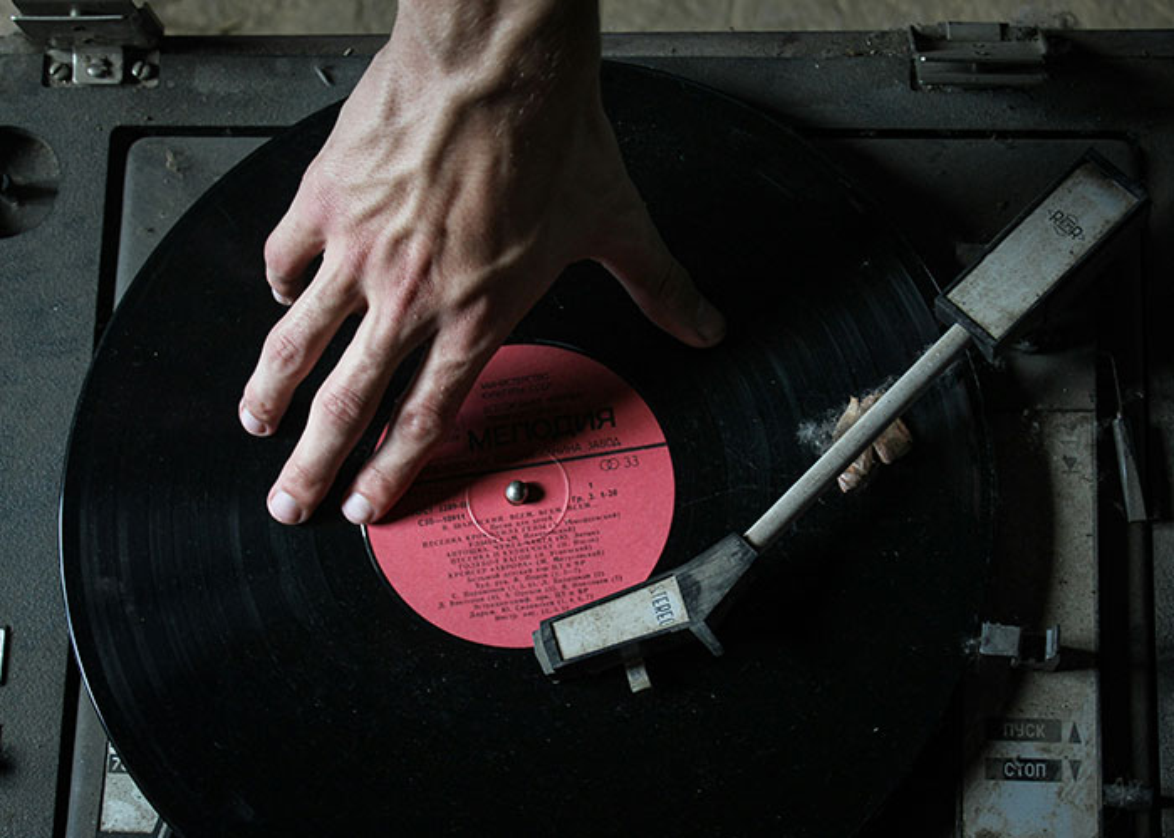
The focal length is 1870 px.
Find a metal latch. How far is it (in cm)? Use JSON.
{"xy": [976, 56], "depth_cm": 63.0}
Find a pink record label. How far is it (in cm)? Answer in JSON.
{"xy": [559, 513], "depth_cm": 59.9}
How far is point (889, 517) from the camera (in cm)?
58.1
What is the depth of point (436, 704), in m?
0.57
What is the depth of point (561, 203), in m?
0.56
